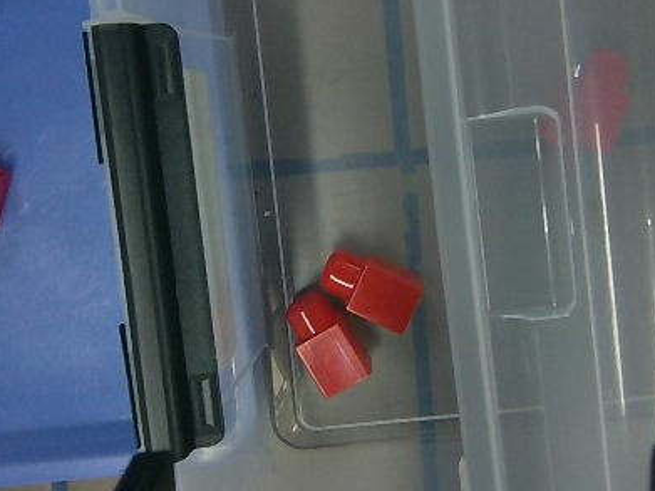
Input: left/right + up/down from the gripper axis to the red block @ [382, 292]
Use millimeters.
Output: right: 5 millimeters, down: 34 millimeters
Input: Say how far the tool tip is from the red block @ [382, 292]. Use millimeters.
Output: 280 millimeters
